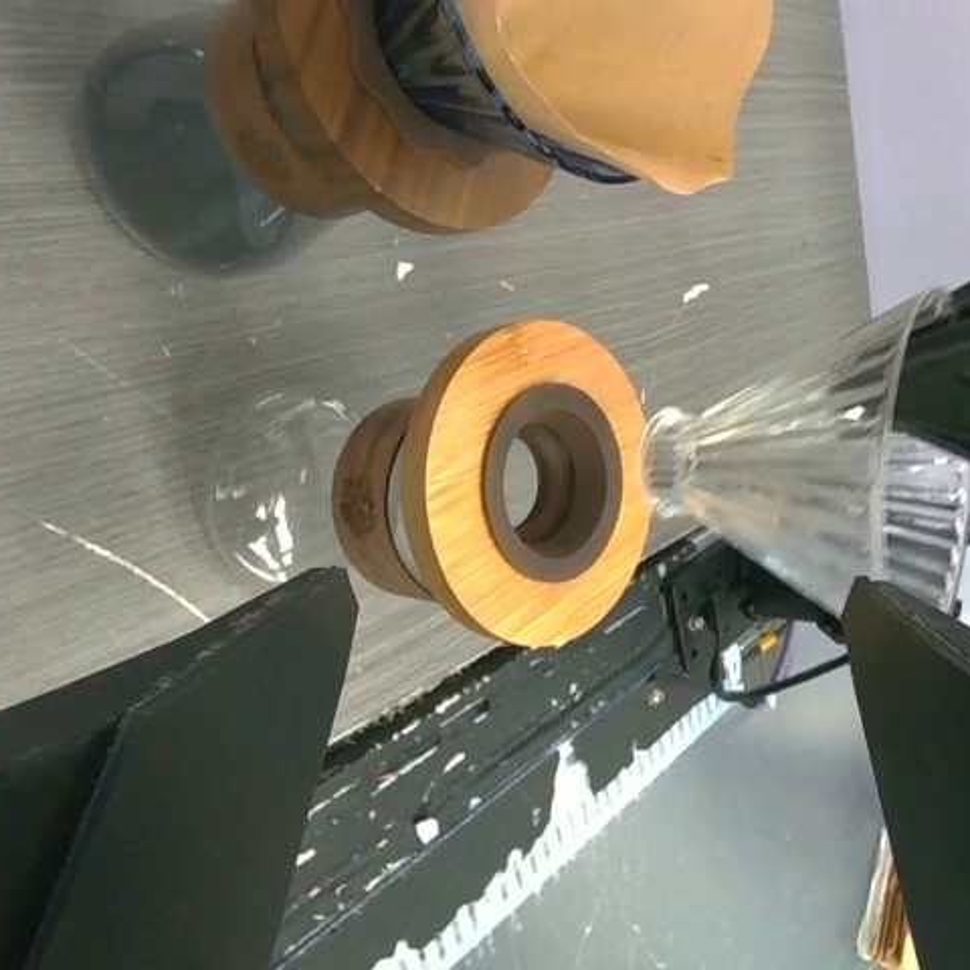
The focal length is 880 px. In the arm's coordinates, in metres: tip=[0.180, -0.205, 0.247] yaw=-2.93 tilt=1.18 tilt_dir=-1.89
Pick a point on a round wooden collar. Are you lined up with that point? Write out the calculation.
Round wooden collar: at (528, 384)
Going straight down, the gripper lands at: (75, 566)
Gap right in the picture ≈ 0.070 m
Gap up in the picture ≈ 0.055 m
Picture right, in the arm's axes = (cos(yaw), sin(yaw)) = (cos(-2.93), sin(-2.93)) = (-0.978, -0.210)
Picture up, in the arm's axes = (-sin(yaw), cos(yaw)) = (0.210, -0.978)
Move = gap right × picture right + gap up × picture up = 0.070 × (-0.978, -0.210) + 0.055 × (0.210, -0.978) = (-0.057, -0.068) m
Target = tip + move = (0.180, -0.205) + (-0.057, -0.068) = (0.123, -0.273) m
Length of the move = √((-0.057)² + (-0.068)²) = 0.089 m
Lined up (within 0.02 m)? 0.089 ≥ 0.02, so no
